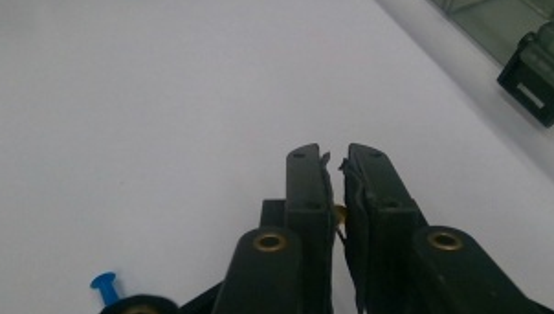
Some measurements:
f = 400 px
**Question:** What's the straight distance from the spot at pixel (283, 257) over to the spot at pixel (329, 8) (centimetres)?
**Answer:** 15.7 cm.

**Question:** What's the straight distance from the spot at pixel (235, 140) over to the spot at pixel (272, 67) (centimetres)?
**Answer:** 4.0 cm.

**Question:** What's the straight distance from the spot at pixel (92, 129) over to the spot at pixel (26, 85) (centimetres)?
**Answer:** 4.3 cm.

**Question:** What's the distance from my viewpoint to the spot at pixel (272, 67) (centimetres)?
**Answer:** 17.4 cm.

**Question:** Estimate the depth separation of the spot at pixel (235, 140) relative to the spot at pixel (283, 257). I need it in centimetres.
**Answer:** 8.9 cm.

